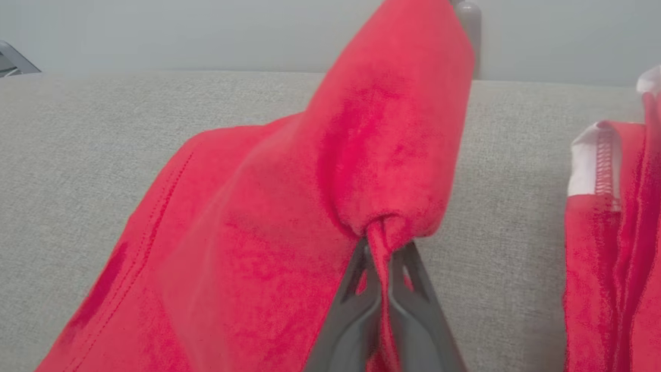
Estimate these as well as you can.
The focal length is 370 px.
From where this photo was taken, how far away is the surface at (215, 89)? [cm] Round it.
Answer: I'd say 34 cm.
From where this photo was taken, how far away is the surface at (602, 45)? [cm] Round it.
Answer: I'd say 44 cm.
From where this photo was taken, how far away is the surface at (461, 236)? [cm] Round it.
Answer: I'd say 19 cm.
From where this photo was taken, how far away is the surface at (502, 170)? [cm] Round it.
Answer: I'd say 20 cm.
From where this photo was taken, how far away is the surface at (494, 181)? [cm] Round it.
Answer: I'd say 20 cm.
